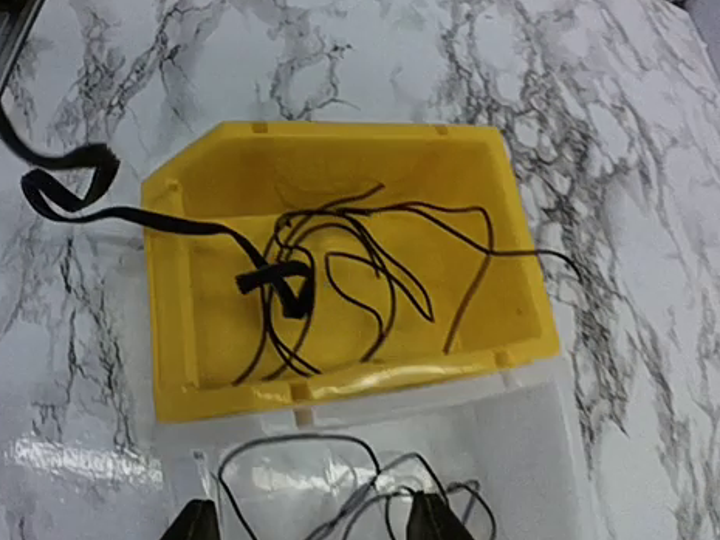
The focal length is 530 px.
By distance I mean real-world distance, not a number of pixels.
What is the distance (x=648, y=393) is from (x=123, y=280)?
0.350 m

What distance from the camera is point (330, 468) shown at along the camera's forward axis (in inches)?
10.19

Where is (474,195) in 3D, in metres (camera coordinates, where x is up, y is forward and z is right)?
(0.037, 0.265, 0.058)

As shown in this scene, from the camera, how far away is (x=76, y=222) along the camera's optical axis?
26.0 centimetres

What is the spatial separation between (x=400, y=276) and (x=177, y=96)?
0.174 m

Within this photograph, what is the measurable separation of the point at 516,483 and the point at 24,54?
0.391 metres

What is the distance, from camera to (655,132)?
44.2 centimetres

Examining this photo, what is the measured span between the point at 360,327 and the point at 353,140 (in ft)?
0.339

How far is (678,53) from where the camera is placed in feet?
1.699

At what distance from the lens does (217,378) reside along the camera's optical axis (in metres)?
0.258

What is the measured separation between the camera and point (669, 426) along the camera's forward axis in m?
0.338

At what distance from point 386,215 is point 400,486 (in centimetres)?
15.3

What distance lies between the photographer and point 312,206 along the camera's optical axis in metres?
0.290

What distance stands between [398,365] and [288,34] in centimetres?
25.2

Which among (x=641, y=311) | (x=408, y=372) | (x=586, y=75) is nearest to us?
(x=408, y=372)

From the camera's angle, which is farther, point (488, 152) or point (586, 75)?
point (586, 75)

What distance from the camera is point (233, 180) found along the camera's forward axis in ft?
0.813

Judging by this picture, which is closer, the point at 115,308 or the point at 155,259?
the point at 155,259

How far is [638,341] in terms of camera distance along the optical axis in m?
0.352

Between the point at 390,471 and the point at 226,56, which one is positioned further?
the point at 226,56

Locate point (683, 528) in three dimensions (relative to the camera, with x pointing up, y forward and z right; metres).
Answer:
(-0.190, 0.315, 0.242)

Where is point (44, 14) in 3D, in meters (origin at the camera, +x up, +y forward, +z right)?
(0.178, 0.295, -0.216)

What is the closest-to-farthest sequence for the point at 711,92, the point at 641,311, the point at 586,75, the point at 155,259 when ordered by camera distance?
the point at 155,259
the point at 641,311
the point at 586,75
the point at 711,92
